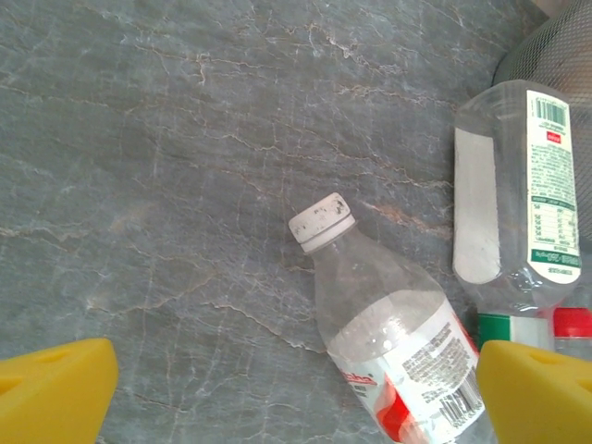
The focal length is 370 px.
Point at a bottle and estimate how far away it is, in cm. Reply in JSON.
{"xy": [398, 342], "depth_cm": 16.1}
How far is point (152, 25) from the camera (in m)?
0.217
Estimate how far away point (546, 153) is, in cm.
21.9
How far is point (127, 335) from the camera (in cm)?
17.7
